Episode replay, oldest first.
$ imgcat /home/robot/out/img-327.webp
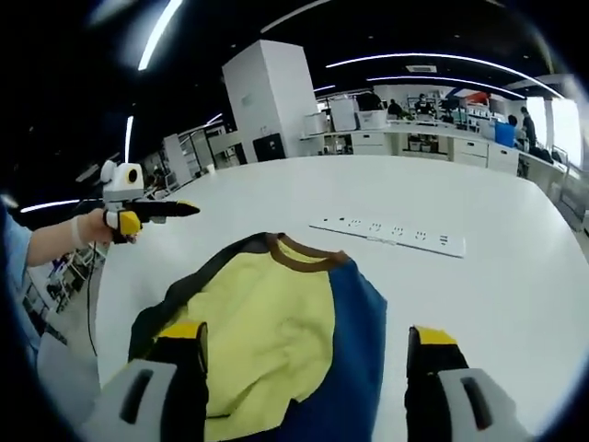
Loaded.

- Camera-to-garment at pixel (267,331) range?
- Roughly 20.0 cm
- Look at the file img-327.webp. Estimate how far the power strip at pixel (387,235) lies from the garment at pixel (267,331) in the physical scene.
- Roughly 23.8 cm
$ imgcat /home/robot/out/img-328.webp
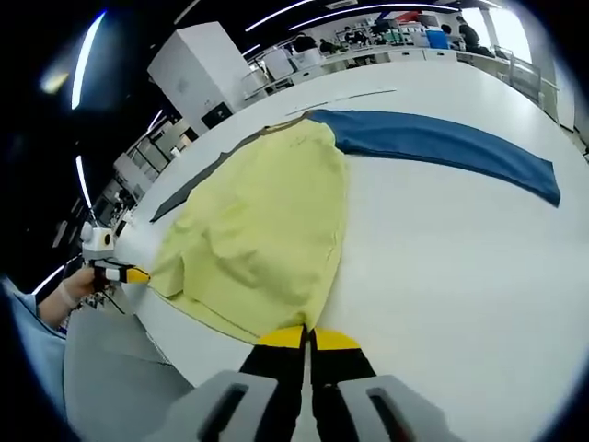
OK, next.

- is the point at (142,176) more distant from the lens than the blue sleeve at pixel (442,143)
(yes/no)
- Yes
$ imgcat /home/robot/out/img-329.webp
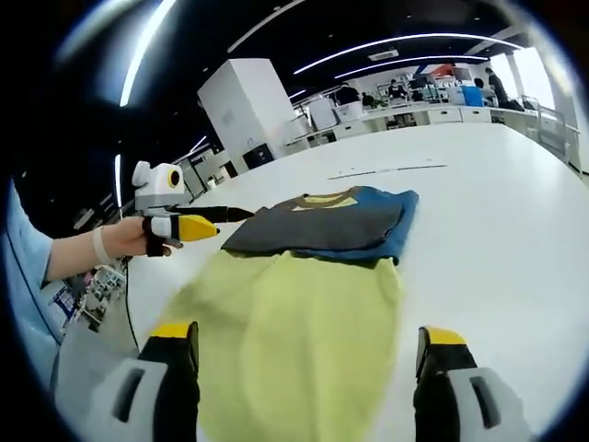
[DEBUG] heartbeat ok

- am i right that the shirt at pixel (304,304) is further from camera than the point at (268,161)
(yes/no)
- No
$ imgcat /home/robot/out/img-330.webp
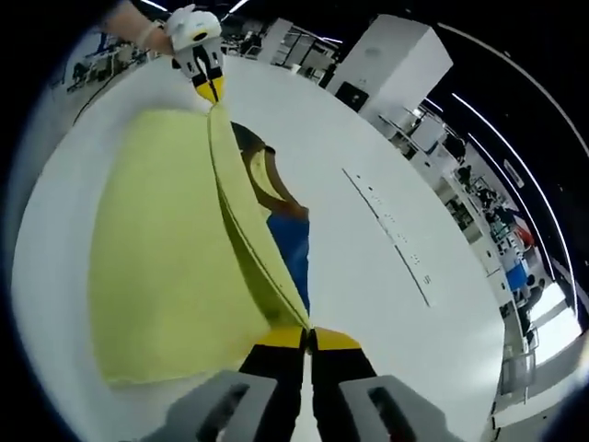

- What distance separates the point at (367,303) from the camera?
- Roughly 18.8 cm
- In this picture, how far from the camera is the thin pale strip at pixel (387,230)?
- Roughly 29.0 cm
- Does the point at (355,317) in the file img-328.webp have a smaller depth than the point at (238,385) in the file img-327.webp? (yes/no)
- Yes
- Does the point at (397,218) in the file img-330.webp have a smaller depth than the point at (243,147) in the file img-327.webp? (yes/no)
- Yes
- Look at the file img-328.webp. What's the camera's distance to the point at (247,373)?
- Roughly 6.0 cm
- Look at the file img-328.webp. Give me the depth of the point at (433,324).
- Roughly 8.4 cm
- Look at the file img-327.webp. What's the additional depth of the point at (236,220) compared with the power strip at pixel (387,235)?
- Roughly 19.1 cm
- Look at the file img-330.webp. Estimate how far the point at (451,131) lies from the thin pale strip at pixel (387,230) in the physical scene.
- Roughly 594.1 cm
